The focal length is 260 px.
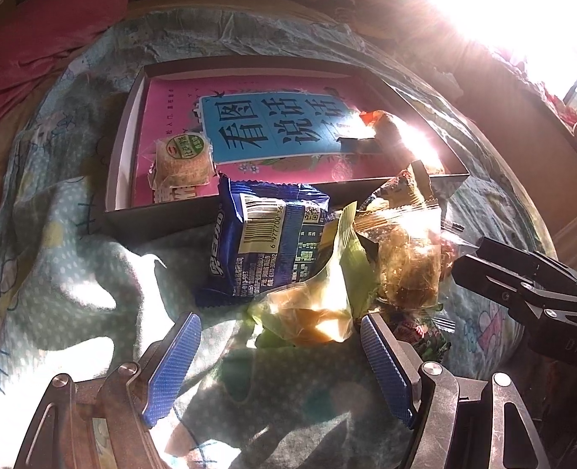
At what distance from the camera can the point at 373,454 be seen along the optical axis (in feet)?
0.38

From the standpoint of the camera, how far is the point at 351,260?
142 mm

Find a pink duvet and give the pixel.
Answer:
(31, 38)

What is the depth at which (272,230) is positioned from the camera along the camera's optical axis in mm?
127

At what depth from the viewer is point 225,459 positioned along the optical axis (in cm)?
9.5

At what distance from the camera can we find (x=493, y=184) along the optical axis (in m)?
0.30

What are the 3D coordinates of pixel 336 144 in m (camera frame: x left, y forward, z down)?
(-0.045, 0.229, -0.083)

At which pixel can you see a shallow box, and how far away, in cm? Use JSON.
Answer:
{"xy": [162, 220], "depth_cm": 13.4}

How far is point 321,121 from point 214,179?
134mm

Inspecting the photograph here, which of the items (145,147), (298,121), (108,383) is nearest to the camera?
(108,383)

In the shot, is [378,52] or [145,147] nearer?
[145,147]

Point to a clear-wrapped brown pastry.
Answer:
(409,262)

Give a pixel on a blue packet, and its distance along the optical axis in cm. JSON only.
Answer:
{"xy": [263, 245], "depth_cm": 12.8}

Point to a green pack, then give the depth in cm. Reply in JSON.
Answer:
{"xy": [314, 308], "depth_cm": 11.0}

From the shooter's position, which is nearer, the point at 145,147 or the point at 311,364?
the point at 311,364

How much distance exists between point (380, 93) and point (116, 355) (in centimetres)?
38.6

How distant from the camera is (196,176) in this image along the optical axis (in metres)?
0.16

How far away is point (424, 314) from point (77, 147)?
30.6cm

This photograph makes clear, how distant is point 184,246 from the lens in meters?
0.15

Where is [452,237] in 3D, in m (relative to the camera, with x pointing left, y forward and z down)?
(-0.120, 0.164, 0.001)

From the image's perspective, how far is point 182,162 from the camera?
153 mm

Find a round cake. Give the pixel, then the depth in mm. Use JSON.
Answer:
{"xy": [181, 161], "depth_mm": 153}

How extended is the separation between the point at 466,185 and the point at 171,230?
0.32 m
